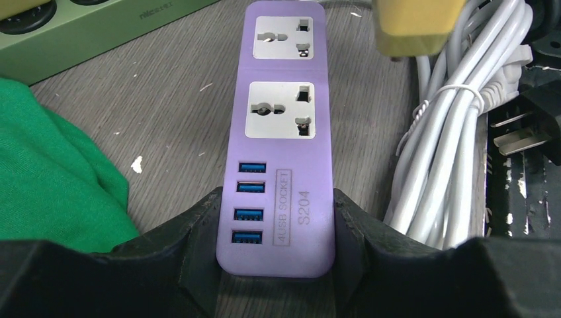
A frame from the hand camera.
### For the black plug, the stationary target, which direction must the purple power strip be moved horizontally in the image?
right

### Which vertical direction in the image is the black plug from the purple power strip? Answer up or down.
up

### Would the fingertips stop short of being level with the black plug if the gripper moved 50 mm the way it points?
Nope

